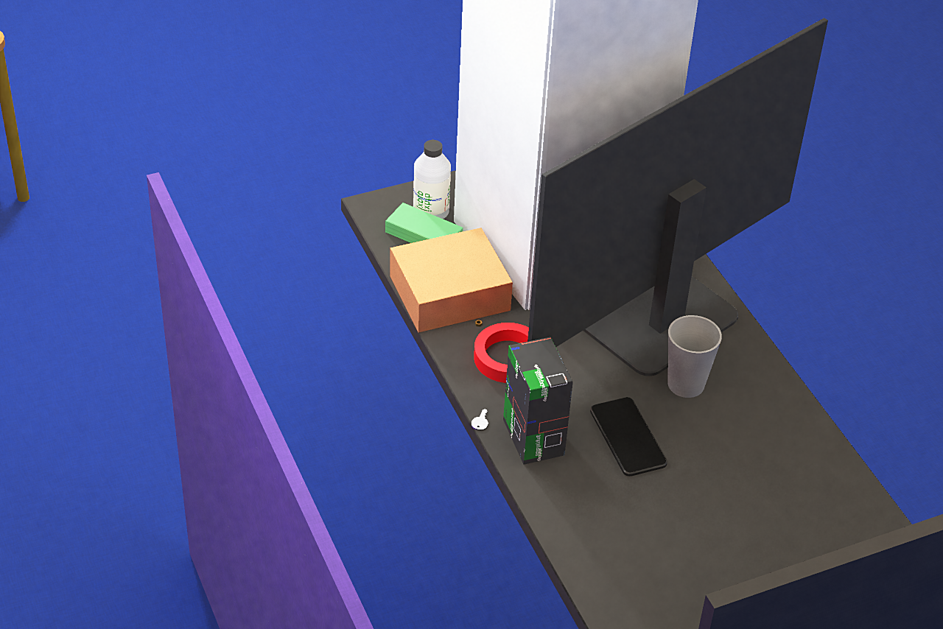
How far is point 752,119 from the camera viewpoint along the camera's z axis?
2.687 metres

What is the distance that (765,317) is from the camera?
4052 mm

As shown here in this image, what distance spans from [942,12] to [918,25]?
10.4 cm

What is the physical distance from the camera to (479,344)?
275.9 cm

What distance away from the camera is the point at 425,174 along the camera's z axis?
2928mm

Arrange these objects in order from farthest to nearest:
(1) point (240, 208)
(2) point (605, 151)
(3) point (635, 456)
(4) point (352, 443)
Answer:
(1) point (240, 208) > (4) point (352, 443) > (3) point (635, 456) > (2) point (605, 151)

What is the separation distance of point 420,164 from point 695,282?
1.593ft

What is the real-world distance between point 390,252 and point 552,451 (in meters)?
0.454

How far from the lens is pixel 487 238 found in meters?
2.877

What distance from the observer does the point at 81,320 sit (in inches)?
155.97

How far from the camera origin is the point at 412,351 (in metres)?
3.932

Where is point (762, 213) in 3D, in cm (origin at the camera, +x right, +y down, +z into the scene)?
(46.6, -16.1, 288.1)

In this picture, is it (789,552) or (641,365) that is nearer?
(789,552)

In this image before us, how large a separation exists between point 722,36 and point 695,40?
7.6 centimetres

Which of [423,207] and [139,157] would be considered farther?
[139,157]

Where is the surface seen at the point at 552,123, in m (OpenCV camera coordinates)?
(0.118, -0.276, 2.598)

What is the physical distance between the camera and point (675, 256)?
270.5 cm
